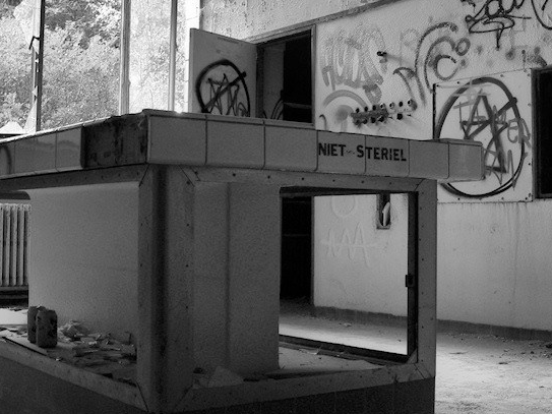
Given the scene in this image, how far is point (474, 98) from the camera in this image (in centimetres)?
590

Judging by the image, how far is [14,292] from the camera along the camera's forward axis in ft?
25.4

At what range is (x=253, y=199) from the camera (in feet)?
8.22

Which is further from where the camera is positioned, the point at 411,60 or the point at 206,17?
the point at 206,17

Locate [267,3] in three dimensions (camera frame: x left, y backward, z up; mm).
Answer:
(84, -7866, 2097)

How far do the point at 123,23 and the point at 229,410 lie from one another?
22.6 ft

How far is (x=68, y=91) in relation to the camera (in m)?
9.34

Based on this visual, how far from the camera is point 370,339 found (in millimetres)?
5745

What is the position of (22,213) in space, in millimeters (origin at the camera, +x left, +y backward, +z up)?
(2566, -7824, -60)

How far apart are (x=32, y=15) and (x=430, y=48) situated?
409 cm

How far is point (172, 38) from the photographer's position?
800cm

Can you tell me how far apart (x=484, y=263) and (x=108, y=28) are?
17.8 ft

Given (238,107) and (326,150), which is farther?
(238,107)

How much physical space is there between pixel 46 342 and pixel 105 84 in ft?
20.3

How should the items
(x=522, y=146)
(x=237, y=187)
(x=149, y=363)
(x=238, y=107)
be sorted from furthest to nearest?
(x=238, y=107), (x=522, y=146), (x=237, y=187), (x=149, y=363)

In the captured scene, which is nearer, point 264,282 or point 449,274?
point 264,282

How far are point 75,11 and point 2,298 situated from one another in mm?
4104

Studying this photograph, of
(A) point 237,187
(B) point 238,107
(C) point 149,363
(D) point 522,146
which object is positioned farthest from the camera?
(B) point 238,107

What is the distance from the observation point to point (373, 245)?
6.70 metres

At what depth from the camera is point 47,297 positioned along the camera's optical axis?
351 centimetres

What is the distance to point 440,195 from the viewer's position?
20.4 feet

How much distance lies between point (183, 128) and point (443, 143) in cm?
103

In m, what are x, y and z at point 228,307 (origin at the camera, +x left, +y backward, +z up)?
(0.15, -2.49, -0.32)
